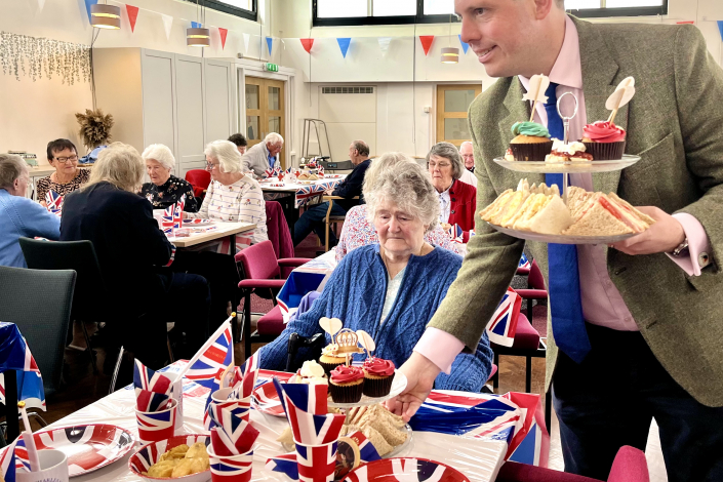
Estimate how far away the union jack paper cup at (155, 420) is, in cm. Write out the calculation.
Endpoints: (168, 400), (168, 438)
Physical size: about 7.0 cm
Size in pixels = 438 - 400 = 38 px
Focal length: about 650 px
Depth = focal length * physical size / size in pixels = 650 * 7.0 / 38 = 119.7 cm
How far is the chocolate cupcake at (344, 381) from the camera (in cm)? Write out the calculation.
Endpoints: (344, 365), (344, 403)
Physical size: about 7.7 cm
Size in pixels = 403 - 365 = 38 px
Depth = focal length * physical size / size in pixels = 650 * 7.7 / 38 = 131.7 cm
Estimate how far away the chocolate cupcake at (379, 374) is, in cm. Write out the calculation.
Endpoints: (378, 357), (378, 397)
Physical size: about 8.0 cm
Size in pixels = 397 - 357 = 40 px
Depth = focal length * physical size / size in pixels = 650 * 8.0 / 40 = 130.0 cm
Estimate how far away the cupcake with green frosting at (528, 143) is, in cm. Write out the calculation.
Endpoints: (509, 143), (552, 143)
Physical size: about 7.1 cm
Size in pixels = 552 - 509 = 43 px
Depth = focal length * physical size / size in pixels = 650 * 7.1 / 43 = 107.3 cm
